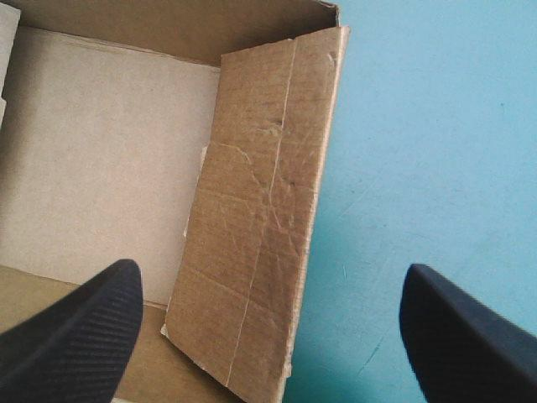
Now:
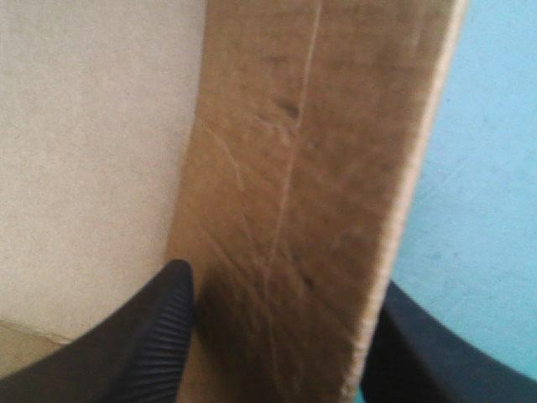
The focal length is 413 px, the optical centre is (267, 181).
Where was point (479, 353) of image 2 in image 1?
on the gripper
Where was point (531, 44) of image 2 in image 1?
[408, 107]
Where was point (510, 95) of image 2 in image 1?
[401, 133]
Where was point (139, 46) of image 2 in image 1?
[199, 116]
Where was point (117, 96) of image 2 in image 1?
[185, 143]
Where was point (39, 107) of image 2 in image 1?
[140, 151]
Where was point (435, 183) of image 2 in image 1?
[367, 183]
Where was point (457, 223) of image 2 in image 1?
[383, 206]
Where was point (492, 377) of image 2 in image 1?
on the gripper
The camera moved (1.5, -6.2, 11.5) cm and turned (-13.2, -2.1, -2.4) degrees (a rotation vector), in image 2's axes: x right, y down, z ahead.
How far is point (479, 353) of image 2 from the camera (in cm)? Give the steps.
Same point in image 1: it moves with the camera, so can't triangulate
Estimated depth: about 7.6 cm
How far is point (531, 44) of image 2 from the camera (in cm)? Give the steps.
Same point in image 1: (408, 107)
Lens distortion: small
Without the rotation = (408, 107) rotated by (13.2, 2.1, 2.4) degrees = (441, 8)
Disparity in x = 441 - 531 = -90 px
Pixels from centre = 441 - 267 = 174 px
Depth = (focal length * move right - pixels from centre * move ahead) / disparity = (413 * 1.5 - 174 * 11.5) / (-90) = (619.5 - 2001) / (-90) = -1381.5 / (-90) = 15.3 cm
